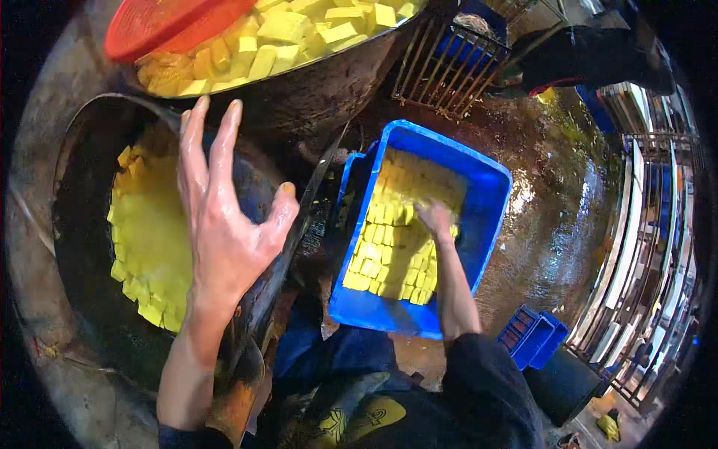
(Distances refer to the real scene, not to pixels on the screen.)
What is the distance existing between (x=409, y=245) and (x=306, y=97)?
0.501 m

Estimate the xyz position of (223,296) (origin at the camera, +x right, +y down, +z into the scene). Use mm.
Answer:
(-107, 55, 154)

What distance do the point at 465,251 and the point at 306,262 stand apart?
0.830 m

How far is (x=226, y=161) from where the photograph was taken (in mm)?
147

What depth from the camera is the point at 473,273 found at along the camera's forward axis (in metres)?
0.574

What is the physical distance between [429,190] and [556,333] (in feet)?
5.993

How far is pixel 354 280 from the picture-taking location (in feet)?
2.186

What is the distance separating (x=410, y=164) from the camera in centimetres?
63.7

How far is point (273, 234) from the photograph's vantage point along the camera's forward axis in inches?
6.57

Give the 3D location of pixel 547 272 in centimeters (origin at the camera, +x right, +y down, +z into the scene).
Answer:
(156.1, 37.4, 140.6)

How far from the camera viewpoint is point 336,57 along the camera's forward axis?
21.2cm

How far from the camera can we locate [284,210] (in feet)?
0.574

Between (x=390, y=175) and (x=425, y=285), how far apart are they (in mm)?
354

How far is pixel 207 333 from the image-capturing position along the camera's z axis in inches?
5.91

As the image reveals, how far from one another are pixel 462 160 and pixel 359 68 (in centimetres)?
45.5

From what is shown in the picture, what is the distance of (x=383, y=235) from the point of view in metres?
0.654

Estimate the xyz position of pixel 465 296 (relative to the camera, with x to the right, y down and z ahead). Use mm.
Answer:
(203, 131, 389)

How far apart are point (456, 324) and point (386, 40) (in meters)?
0.458
